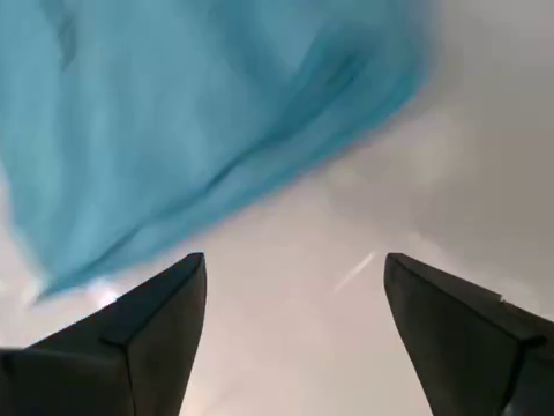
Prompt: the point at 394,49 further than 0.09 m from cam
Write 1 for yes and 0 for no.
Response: 1

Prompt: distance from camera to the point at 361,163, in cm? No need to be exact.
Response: Estimated at 15 cm.

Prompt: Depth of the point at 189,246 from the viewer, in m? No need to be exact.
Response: Estimated at 0.19 m.

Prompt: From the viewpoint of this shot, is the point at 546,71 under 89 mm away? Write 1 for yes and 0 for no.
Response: 0

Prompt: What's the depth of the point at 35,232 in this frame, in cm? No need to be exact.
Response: Its depth is about 25 cm.

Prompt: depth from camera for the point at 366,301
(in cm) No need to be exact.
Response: I'd say 16 cm.

